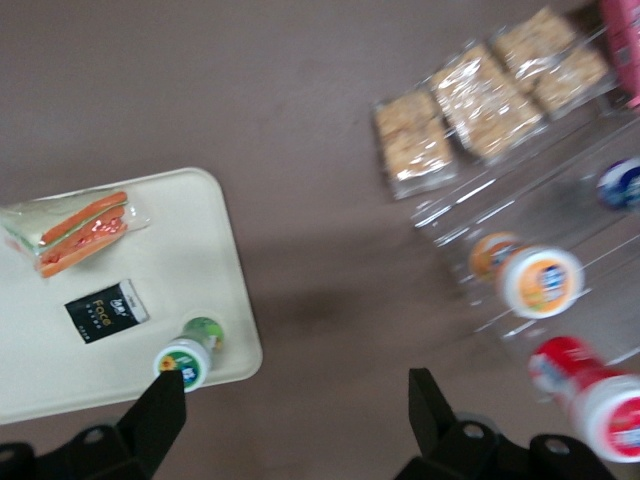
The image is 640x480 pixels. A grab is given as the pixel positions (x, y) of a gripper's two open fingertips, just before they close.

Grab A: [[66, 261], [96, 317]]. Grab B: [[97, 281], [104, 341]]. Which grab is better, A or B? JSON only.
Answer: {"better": "B", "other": "finger_hits_object"}

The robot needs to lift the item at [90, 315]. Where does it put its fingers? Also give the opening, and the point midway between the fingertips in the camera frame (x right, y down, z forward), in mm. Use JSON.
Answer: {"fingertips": [[97, 279], [125, 334]], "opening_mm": 75, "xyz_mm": [-259, 82, 465]}

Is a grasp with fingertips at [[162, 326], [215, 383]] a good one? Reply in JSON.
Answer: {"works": true}

